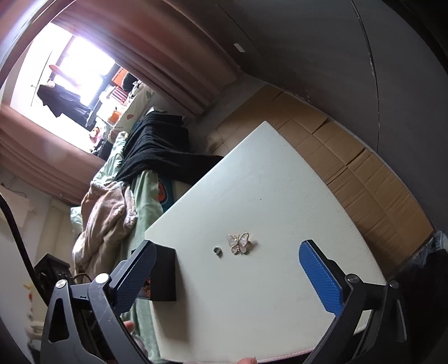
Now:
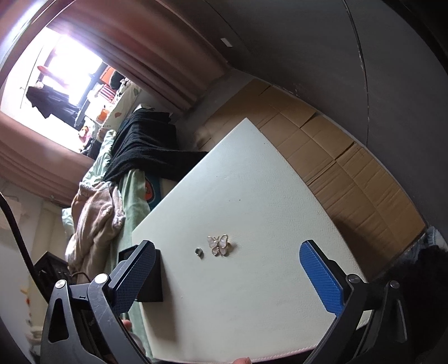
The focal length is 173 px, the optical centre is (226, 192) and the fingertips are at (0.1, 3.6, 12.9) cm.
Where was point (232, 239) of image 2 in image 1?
[253, 237]
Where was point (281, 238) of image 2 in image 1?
[302, 236]
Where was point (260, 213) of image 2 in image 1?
[281, 212]
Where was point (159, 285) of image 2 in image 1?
[172, 284]
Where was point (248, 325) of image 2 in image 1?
[265, 324]
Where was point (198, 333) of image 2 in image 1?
[212, 333]
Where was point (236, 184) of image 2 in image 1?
[256, 184]
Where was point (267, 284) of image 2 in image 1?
[287, 281]
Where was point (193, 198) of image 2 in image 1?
[212, 197]
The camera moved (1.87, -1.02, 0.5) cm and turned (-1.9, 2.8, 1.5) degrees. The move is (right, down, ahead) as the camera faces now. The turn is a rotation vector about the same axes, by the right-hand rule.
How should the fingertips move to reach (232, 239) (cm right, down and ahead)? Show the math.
Match in image 1: (253, 237)
Lens distortion: too large to triangulate
Depth ≈ 23.6 cm
Right of the camera ≈ 0.8 cm
Down from the camera ≈ 6.6 cm
From the fingertips = (right, down, depth) - fingertips = (0.8, 6.6, 23.6) - (0.1, 3.6, 12.9) = (0.7, 3.0, 10.7) cm
Would the fingertips close on that exact spot? no
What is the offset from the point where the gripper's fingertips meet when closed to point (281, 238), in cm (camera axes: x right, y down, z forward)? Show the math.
Match in image 1: (302, 236)
Lens distortion: too large to triangulate
Depth ≈ 19.2 cm
Right of the camera ≈ 6.4 cm
Down from the camera ≈ 5.4 cm
From the fingertips = (right, down, depth) - fingertips = (6.4, 5.4, 19.2) - (0.1, 3.6, 12.9) = (6.3, 1.8, 6.3) cm
Would the fingertips close on that exact spot? no
